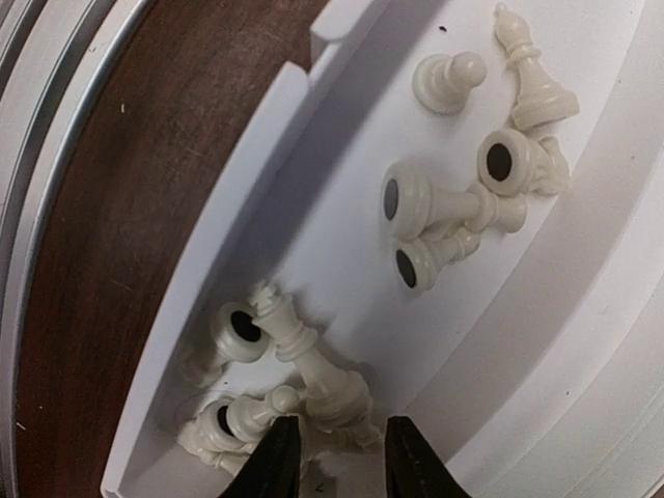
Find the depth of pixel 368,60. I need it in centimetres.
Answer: Depth: 8.3 centimetres.
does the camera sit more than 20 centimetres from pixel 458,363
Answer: no
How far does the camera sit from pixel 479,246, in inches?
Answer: It's 3.9 inches away.
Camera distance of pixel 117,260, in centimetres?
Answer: It's 9.6 centimetres away.
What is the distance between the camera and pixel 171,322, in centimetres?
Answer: Maybe 5.9 centimetres.
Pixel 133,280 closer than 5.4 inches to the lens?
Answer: yes
